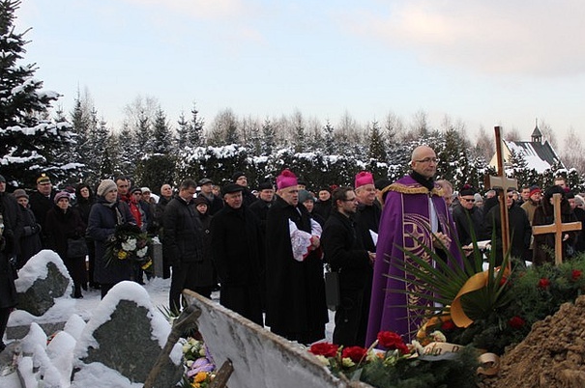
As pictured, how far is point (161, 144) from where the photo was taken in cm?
3689

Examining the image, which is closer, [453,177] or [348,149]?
[453,177]

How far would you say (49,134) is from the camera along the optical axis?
13258 millimetres

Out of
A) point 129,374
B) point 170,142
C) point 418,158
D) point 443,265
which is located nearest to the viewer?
point 443,265

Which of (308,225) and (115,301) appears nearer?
(115,301)

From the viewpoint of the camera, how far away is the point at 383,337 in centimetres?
256

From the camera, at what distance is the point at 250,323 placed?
89.0 inches

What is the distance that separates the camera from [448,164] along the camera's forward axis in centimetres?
3098

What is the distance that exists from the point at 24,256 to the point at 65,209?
5.01 feet

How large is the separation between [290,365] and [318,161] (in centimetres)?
2212

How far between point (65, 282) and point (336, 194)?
386 cm

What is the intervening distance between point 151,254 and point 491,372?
25.0 feet

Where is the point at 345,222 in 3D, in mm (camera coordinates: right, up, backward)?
(511, -275, -6042)

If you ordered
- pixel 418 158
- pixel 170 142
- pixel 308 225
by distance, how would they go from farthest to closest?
pixel 170 142 → pixel 308 225 → pixel 418 158

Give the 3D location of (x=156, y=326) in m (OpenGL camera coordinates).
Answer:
(-0.94, -0.92, -4.30)

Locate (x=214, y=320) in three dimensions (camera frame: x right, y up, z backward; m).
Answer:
(-0.33, -0.54, -2.63)

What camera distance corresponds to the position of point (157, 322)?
4315 millimetres

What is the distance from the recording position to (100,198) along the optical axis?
9.01m

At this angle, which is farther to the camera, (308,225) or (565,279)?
(308,225)

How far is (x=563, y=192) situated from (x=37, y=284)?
786 centimetres

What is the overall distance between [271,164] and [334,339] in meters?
18.2

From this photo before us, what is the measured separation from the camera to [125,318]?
13.8ft

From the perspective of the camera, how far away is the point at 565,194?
10.3 meters
